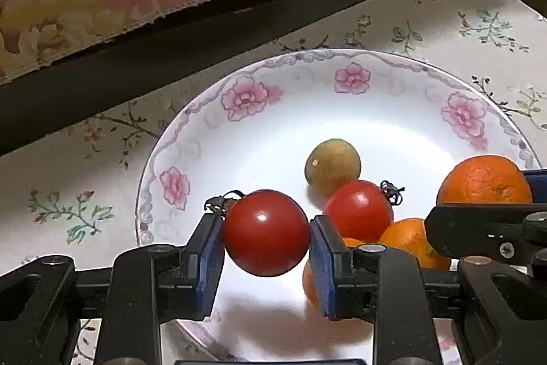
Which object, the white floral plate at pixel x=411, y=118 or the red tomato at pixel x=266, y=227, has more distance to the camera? the white floral plate
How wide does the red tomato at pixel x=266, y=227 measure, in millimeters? about 26 millimeters
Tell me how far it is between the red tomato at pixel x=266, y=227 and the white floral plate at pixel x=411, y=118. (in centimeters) about 14.0 centimeters
